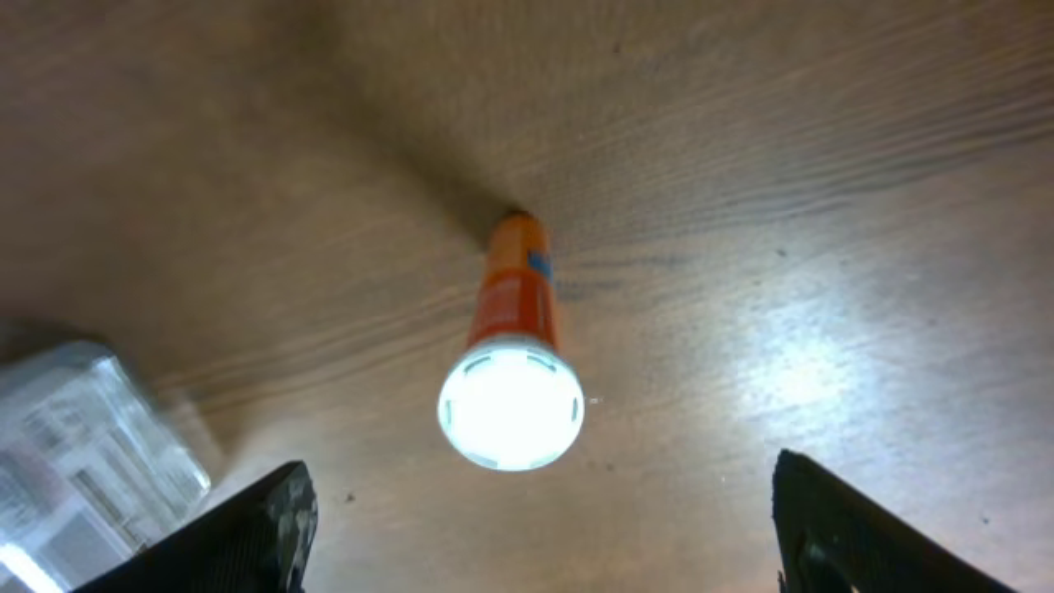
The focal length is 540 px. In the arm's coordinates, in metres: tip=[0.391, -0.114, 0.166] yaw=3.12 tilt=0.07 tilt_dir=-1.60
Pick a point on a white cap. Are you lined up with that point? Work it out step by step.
White cap: at (511, 396)
Going straight down, the gripper lands at: (522, 398)
Gap right in the picture ~ -0.002 m
Gap up in the picture ~ 0.001 m
Picture right, in the arm's axes = (cos(yaw), sin(yaw)) = (cos(3.12), sin(3.12)) = (-1.000, 0.022)
Picture up, in the arm's axes = (-sin(yaw), cos(yaw)) = (-0.022, -1.000)
Move = gap right * picture right + gap up * picture up = -0.002 * (-1.000, 0.022) + 0.001 * (-0.022, -1.000) = (0.002, -0.001) m
Target = tip + move = (0.391, -0.114) + (0.002, -0.001) = (0.393, -0.115) m
Distance to move = sqrt(0.002**2 + (-0.001)**2) = 0.002 m
Lined up (within 0.02 m)? 0.002 < 0.02, so yes
